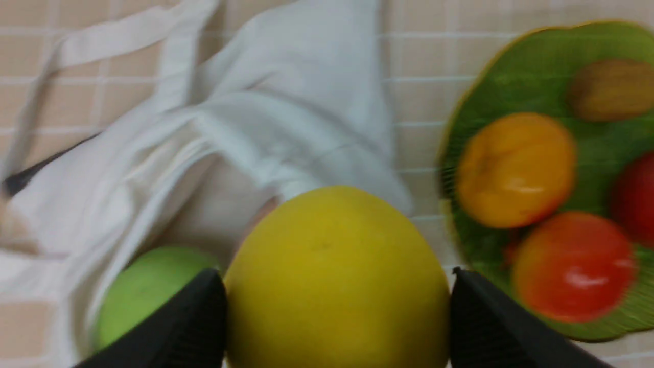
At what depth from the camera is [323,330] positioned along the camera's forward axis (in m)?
0.10

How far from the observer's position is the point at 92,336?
26.8 centimetres

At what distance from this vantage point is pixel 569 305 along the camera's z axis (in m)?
0.30

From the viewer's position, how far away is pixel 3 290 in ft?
1.01

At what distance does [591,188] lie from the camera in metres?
0.39

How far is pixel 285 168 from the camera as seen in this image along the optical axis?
0.26 m

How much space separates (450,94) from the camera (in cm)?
39.4

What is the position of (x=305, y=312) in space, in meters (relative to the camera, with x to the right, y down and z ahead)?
(-0.005, 0.027, 0.100)

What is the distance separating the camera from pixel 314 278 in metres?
0.10

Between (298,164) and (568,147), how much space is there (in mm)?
185

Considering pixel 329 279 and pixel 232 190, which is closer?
pixel 329 279

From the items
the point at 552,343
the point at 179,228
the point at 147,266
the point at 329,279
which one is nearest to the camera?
the point at 552,343

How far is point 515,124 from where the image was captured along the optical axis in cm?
31.4

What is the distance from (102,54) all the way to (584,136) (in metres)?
0.40

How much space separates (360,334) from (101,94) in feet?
1.12

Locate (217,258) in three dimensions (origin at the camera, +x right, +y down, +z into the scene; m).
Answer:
(-0.079, 0.049, 0.329)

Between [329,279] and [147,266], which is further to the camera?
[147,266]

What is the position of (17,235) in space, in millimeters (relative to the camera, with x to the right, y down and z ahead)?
(-220, 32, 327)

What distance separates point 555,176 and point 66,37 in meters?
0.38

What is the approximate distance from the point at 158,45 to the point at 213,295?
32.5 centimetres

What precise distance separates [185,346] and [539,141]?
28.0cm

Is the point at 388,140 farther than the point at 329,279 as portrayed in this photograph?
Yes

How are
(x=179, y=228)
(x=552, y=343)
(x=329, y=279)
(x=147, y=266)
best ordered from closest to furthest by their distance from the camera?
1. (x=552, y=343)
2. (x=329, y=279)
3. (x=147, y=266)
4. (x=179, y=228)
